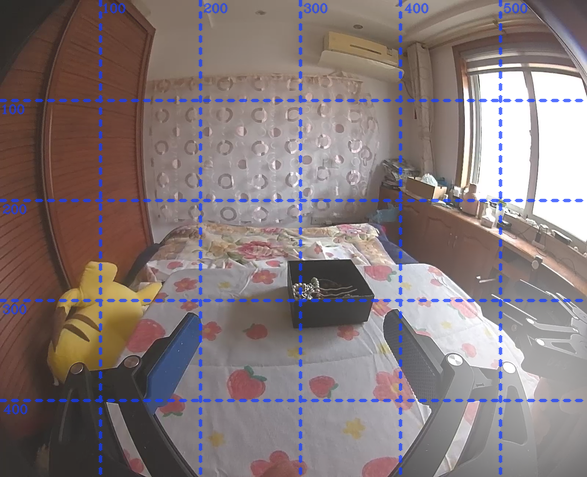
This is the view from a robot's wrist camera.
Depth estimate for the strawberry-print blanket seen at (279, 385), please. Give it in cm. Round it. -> 24
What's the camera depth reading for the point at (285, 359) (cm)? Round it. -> 28
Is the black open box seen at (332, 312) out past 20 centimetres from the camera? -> yes
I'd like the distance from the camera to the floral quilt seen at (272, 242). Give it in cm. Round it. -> 134
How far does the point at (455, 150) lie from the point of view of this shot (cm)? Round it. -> 154
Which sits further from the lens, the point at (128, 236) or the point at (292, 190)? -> point at (292, 190)
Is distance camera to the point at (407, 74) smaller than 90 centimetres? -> no
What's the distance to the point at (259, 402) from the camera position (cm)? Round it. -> 22
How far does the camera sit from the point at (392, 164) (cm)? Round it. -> 208
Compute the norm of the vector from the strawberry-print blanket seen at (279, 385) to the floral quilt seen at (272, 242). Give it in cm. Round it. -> 112
